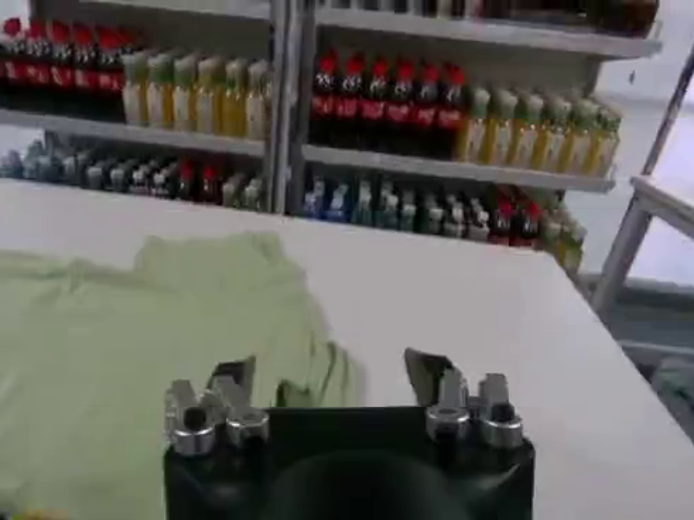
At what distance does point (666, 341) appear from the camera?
1.942 meters

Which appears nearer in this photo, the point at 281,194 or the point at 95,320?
the point at 95,320

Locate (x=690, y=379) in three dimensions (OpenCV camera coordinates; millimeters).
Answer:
(873, 304, 1222)

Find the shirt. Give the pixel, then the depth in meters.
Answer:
(62, 353), 0.370 meters

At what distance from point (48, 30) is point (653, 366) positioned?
2.031m

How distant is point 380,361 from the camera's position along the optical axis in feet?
1.378

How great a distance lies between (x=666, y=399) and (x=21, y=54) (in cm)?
196.6

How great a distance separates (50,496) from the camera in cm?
25.9

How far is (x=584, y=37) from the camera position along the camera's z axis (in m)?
1.231

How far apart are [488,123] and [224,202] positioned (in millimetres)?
802

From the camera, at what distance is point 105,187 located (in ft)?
4.733

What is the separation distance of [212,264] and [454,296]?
28.1 centimetres

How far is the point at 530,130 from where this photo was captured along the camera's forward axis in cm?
131.7

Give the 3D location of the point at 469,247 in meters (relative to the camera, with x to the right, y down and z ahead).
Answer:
(0.172, -0.017, 0.669)

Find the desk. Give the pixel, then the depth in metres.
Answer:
(458,304), 0.527 metres

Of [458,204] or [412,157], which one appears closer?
[412,157]

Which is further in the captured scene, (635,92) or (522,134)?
(635,92)

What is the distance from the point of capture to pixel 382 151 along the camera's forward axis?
135.2 centimetres

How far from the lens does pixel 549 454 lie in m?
0.347
